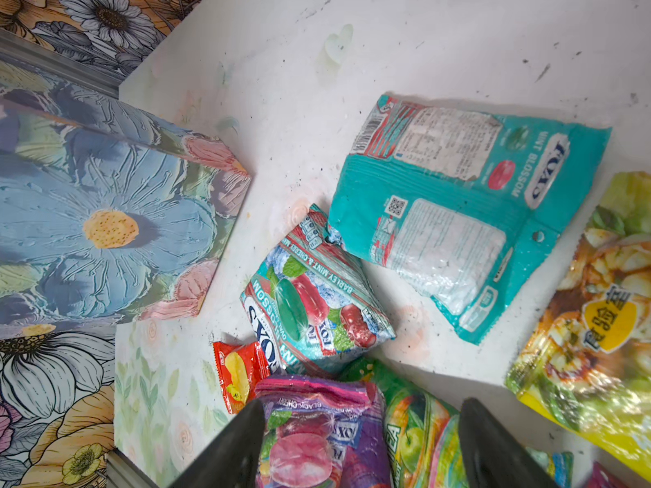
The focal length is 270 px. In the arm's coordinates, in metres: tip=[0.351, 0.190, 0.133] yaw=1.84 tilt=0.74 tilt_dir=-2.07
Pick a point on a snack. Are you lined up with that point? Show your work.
Snack: at (458, 209)
Where the gripper would land if lowered straight down: (458, 334)
Error right in the image ≈ 0.010 m
Error up in the image ≈ 0.076 m
Image right, in the arm's axes = (cos(yaw), sin(yaw)) = (cos(1.84), sin(1.84)) = (-0.266, 0.964)
Image up, in the arm's axes = (-sin(yaw), cos(yaw)) = (-0.964, -0.266)
Move = error right * image right + error up * image up = 0.010 * (-0.266, 0.964) + 0.076 * (-0.964, -0.266) = (-0.076, -0.011) m
Target = tip + move = (0.351, 0.190) + (-0.076, -0.011) = (0.275, 0.179) m
Length of the move = sqrt((-0.076)^2 + (-0.011)^2) = 0.077 m
Lined up (within 0.02 m)? 0.077 >= 0.02, so no
